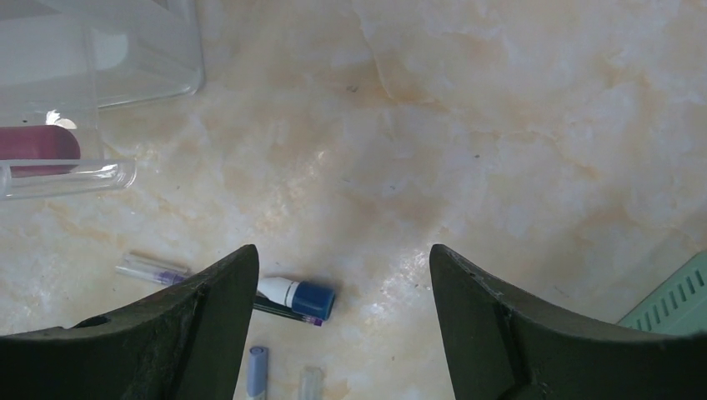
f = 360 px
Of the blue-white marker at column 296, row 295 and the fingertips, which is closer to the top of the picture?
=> The fingertips
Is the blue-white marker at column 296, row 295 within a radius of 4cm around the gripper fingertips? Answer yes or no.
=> No
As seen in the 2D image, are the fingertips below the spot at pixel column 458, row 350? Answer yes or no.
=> No
